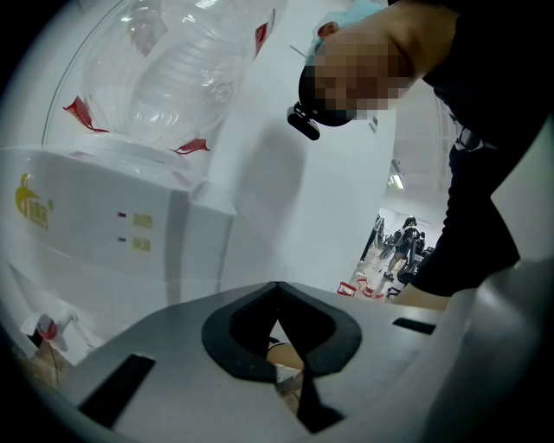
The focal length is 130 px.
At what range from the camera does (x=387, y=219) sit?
439.1 cm

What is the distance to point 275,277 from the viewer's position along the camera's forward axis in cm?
49.2

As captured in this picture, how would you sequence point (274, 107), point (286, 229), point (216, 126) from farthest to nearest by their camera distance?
point (286, 229), point (274, 107), point (216, 126)

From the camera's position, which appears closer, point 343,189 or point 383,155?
point 343,189

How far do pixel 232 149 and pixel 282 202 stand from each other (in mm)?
214

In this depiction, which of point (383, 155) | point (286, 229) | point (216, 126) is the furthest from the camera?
point (383, 155)

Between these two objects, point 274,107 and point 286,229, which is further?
point 286,229

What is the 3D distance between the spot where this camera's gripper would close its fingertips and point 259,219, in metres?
0.292

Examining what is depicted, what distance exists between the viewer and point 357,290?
2.143ft

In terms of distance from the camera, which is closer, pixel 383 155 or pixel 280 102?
pixel 280 102

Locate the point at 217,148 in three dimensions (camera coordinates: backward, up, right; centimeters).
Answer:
(-27.9, 17.5, -14.3)

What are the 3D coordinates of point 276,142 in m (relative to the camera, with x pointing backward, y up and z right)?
(-0.343, 0.225, 0.001)

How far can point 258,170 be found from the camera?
0.346m

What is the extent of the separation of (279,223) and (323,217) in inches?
8.19

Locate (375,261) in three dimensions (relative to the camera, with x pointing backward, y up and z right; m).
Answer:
(-2.861, -1.098, 2.600)

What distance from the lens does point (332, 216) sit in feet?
1.801

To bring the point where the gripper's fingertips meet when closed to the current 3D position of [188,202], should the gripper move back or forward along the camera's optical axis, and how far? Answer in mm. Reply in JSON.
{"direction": "back", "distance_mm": 55}

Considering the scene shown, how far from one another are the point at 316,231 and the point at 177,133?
1.801ft

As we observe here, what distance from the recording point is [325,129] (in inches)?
15.85

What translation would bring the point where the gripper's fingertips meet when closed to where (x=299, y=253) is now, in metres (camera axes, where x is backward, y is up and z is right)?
(-0.407, -0.085, 0.088)

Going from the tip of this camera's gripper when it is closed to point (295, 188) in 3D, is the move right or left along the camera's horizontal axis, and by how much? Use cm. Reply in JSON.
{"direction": "right", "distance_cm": 5.5}

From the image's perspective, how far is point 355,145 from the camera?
19.66 inches

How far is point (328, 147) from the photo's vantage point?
433 millimetres

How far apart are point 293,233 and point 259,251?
0.141 meters

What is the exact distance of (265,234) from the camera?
0.416 metres

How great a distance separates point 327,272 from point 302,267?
0.716ft

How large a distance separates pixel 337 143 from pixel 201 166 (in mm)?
488
